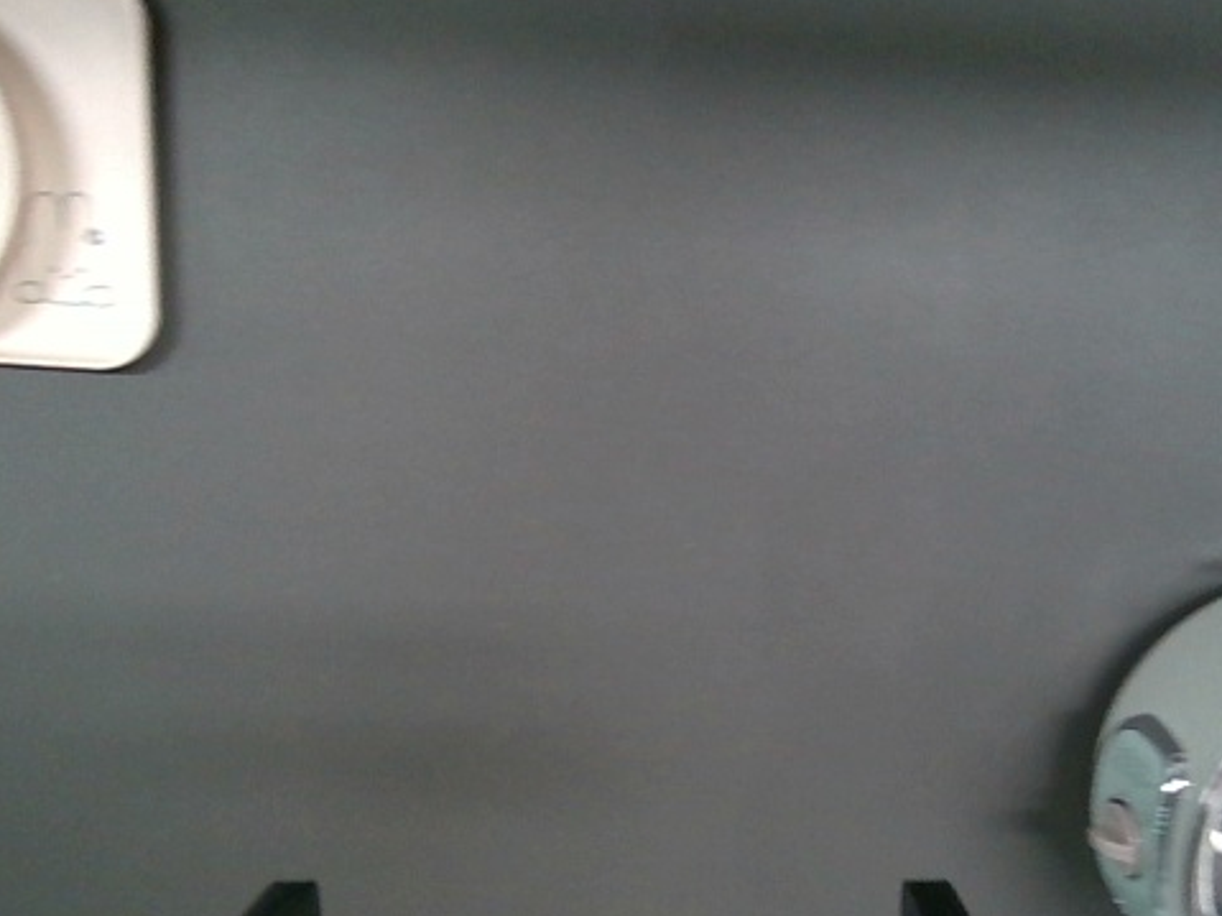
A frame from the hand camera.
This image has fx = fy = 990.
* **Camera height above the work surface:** 23 inches
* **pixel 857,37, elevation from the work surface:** 0 inches
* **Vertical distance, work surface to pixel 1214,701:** 4 inches
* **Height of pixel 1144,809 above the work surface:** 4 inches
